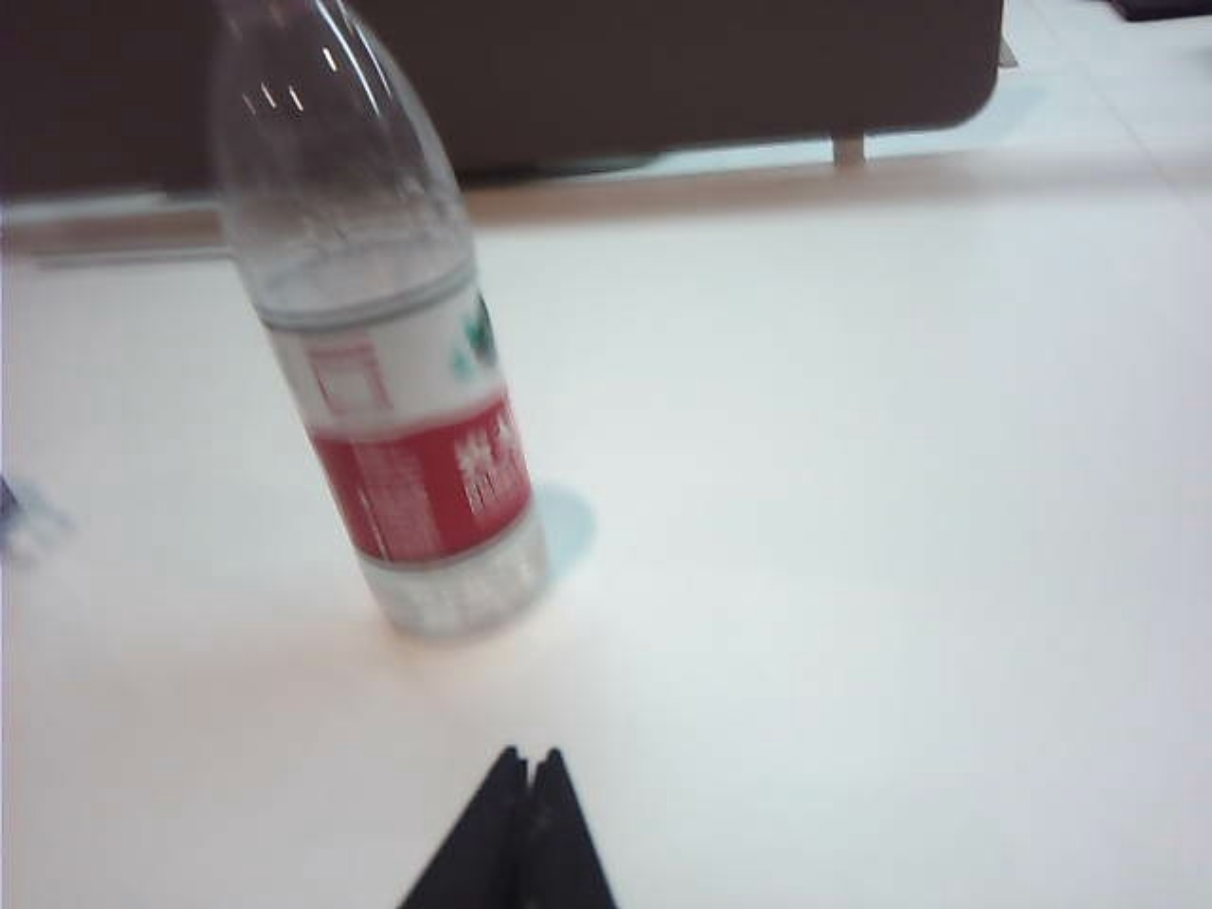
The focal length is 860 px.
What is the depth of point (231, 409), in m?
0.470
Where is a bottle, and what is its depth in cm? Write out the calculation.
Location: (347, 231)
Endpoints: (272, 343), (474, 267)
Size in pixels = sqrt((474 - 272)^2 + (343 - 267)^2) = 216 px
Physical size: about 6.0 cm
Distance = focal length * physical size / size in pixels = 860 * 6.0 / 216 = 23.9 cm
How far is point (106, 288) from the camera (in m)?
0.668
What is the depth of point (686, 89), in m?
0.660
